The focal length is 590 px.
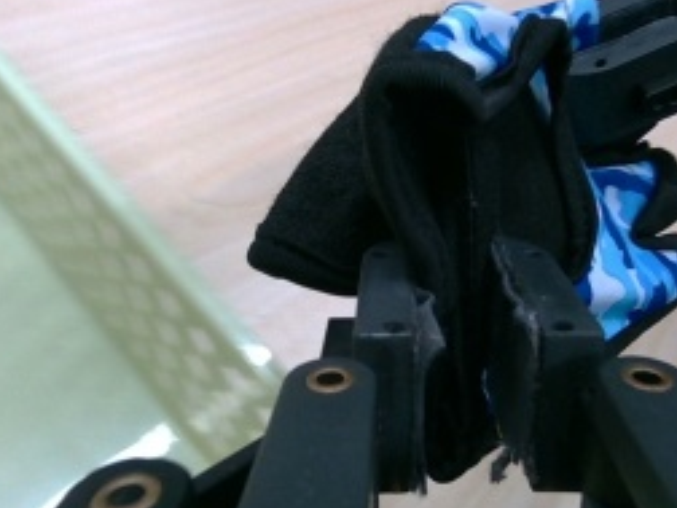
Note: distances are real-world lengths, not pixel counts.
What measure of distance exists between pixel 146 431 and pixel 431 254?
16.5 centimetres

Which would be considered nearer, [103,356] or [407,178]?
[407,178]

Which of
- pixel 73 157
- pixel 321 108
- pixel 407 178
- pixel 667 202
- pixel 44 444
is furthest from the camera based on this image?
pixel 321 108

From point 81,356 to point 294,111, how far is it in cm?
17.6

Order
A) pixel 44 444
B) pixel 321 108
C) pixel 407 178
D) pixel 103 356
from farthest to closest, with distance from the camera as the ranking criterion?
pixel 321 108 → pixel 103 356 → pixel 44 444 → pixel 407 178

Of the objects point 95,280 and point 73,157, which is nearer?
point 73,157

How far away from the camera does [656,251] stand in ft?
0.47

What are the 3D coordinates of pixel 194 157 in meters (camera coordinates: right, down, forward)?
(-0.070, -0.048, 0.300)

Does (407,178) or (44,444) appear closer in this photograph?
(407,178)

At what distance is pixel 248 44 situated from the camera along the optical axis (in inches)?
14.31

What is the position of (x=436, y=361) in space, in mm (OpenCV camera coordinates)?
(14, 16, 84)

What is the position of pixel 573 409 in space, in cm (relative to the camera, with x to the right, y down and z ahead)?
(2.9, 2.0, 7.0)

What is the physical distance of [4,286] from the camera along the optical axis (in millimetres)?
237

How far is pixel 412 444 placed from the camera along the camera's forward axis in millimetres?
77

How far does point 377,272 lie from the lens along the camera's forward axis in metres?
0.09

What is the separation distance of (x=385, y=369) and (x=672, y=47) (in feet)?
0.35

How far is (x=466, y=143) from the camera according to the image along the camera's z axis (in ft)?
0.29

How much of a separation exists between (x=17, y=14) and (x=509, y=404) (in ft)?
1.15

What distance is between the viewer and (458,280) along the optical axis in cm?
9.2

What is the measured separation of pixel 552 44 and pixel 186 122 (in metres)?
0.25

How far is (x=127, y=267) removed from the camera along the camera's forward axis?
0.598 ft

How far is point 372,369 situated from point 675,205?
11.6 cm

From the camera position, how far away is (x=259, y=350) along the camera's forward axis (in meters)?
0.15
